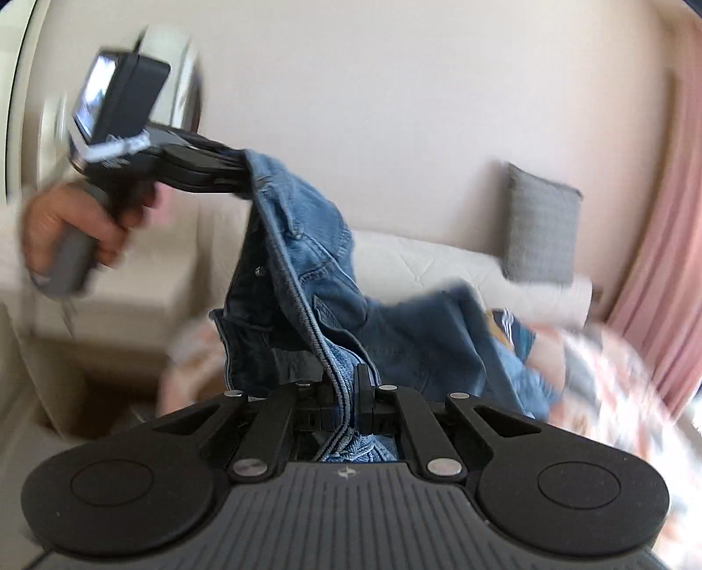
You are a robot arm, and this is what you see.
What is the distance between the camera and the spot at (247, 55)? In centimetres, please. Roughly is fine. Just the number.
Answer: 72
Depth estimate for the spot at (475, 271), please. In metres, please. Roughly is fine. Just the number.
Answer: 1.05
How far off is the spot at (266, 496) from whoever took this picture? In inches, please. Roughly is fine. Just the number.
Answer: 2
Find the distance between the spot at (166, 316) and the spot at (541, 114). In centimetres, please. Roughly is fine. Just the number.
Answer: 145
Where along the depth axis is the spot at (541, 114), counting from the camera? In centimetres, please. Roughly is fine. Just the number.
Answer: 97
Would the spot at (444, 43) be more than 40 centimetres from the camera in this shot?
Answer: Yes
